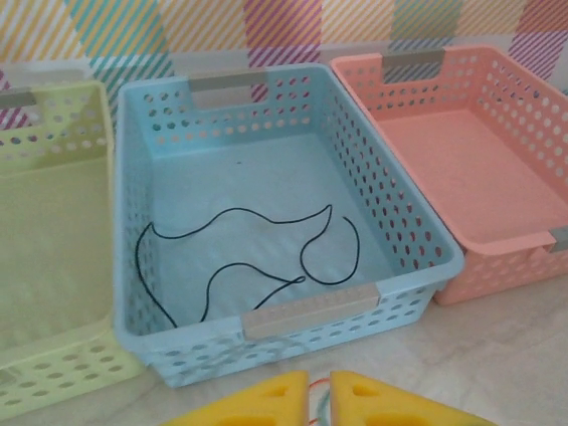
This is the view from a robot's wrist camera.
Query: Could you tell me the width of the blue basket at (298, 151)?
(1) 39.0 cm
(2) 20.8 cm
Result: 2
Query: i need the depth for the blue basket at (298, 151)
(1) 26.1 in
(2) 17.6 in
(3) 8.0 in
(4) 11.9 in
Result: 2
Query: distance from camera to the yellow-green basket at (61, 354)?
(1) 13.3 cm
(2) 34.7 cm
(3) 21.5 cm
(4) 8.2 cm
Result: 3
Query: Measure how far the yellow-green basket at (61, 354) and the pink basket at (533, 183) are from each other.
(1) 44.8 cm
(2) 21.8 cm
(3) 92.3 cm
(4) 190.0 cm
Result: 1
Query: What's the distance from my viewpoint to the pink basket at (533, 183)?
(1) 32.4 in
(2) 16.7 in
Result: 2
